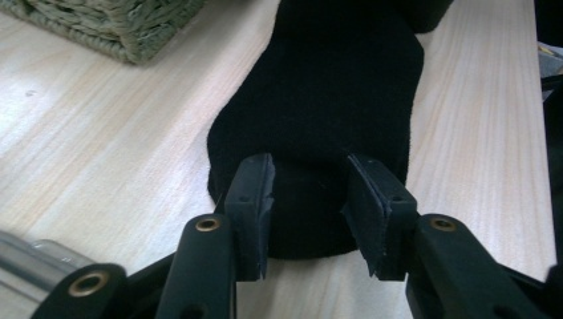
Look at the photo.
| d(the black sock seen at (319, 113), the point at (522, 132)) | 12 cm |
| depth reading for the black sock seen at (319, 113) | 10 cm |
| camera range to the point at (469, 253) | 6 cm |
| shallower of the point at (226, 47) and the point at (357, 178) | the point at (357, 178) |
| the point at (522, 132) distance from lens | 15 cm |
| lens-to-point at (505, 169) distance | 14 cm |
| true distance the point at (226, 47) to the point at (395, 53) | 9 cm |
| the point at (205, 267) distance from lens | 5 cm |
